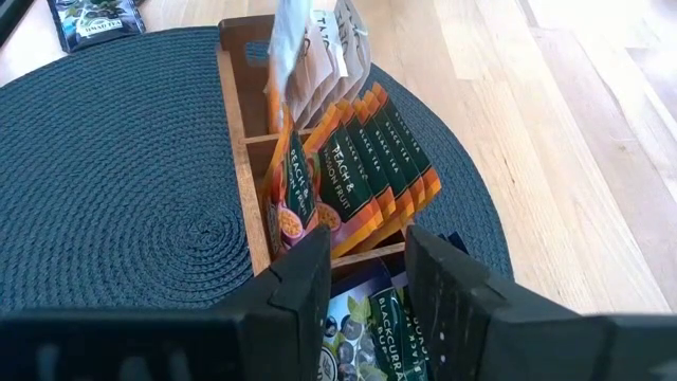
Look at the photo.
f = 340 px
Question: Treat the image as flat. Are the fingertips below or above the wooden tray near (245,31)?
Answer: below

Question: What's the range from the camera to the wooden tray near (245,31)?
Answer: 8.5 in

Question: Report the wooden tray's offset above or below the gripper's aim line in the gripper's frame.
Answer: up 2.9 in

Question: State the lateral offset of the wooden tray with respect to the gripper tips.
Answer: left 2.8 in

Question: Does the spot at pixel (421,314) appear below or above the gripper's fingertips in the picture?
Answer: below

